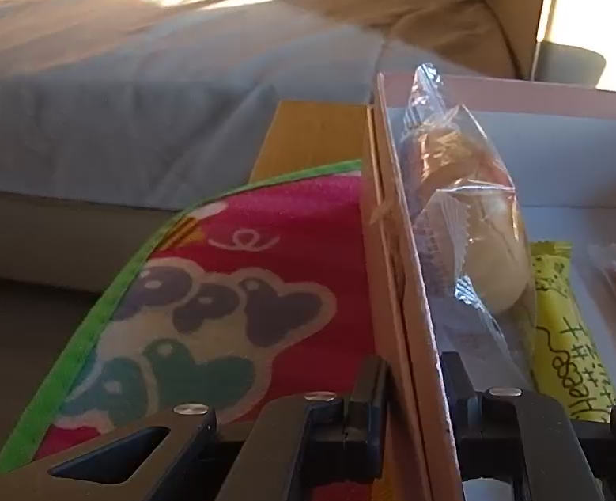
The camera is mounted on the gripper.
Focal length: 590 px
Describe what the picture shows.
A black gripper straddles the wall of a pink box holding packaged snacks, next to a bright pink cloth with green trim and a piece of furniture covered in pale fabric.

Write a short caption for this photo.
Gripper at the edge of a snack box

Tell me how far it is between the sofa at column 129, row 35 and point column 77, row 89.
About 10.2cm, straight-line.

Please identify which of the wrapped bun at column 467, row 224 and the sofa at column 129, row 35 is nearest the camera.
the wrapped bun

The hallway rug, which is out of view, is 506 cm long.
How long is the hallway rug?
506 cm

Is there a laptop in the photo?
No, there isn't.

